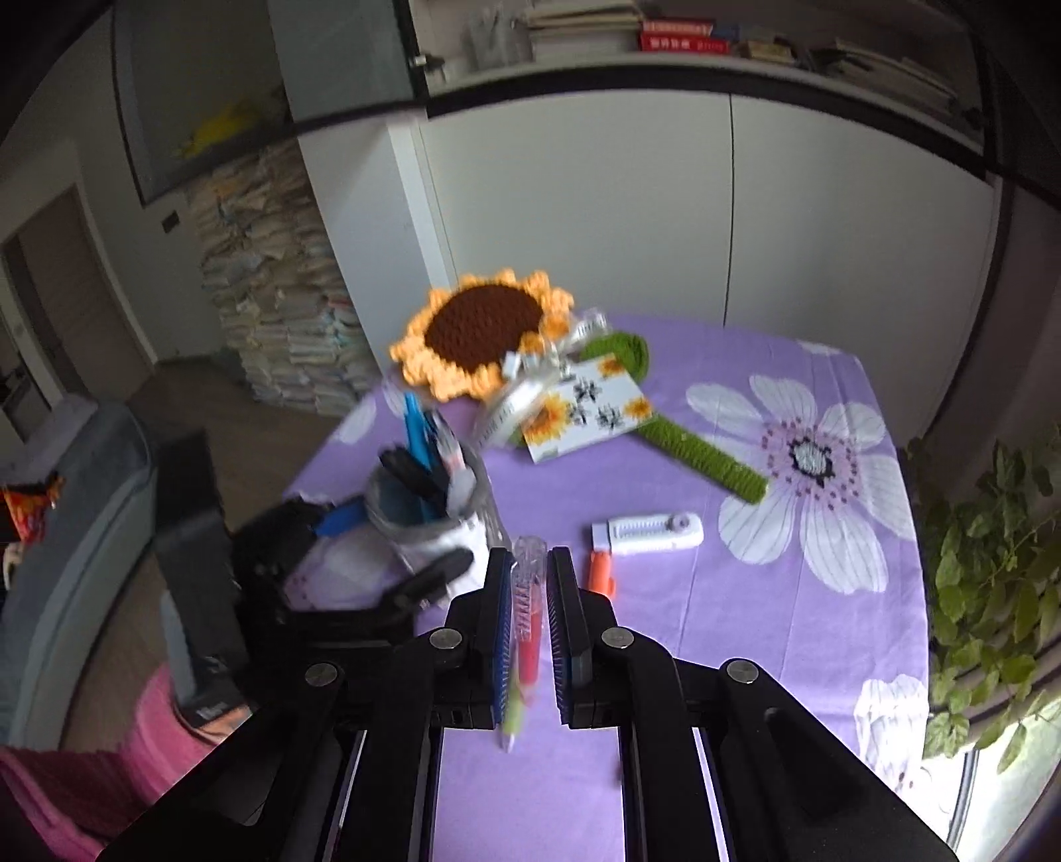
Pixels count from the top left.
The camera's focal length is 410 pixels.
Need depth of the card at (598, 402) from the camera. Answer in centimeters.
34.2 cm
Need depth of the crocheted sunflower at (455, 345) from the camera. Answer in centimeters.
39.8 cm
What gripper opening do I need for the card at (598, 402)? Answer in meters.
0.104 m
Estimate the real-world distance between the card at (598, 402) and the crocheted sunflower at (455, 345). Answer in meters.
0.158 m
